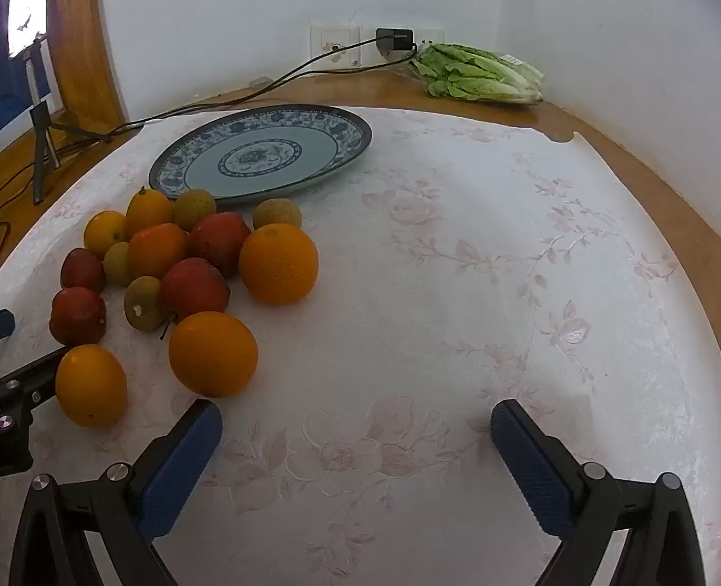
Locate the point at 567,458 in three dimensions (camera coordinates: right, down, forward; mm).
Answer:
(56, 43, 65)

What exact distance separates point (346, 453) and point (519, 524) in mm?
70

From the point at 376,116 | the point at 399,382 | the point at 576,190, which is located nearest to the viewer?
the point at 399,382

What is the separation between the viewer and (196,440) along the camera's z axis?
0.271 ft

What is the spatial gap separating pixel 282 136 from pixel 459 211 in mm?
166

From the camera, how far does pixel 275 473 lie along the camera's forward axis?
0.315 ft

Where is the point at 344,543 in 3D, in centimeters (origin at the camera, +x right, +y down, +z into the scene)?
(-0.5, 8.0, 8.2)

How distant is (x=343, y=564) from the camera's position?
76 millimetres

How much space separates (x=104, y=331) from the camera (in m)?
0.127

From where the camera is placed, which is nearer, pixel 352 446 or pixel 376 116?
pixel 352 446

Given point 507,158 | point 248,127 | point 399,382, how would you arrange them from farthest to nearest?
point 248,127
point 507,158
point 399,382

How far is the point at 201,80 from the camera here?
1.307 feet

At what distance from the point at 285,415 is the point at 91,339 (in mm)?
106

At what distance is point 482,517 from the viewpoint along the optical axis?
8.6cm

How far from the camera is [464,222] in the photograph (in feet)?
0.603

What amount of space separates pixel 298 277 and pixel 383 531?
0.100m

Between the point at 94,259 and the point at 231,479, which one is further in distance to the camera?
the point at 94,259

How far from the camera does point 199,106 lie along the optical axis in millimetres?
373

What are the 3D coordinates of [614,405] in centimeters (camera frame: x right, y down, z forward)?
(11.7, 4.9, 10.8)

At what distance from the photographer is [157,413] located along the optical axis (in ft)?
0.348

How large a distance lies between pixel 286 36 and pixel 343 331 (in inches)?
20.85

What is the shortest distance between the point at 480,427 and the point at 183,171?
0.263m

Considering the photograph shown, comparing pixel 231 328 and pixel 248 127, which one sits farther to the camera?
pixel 248 127
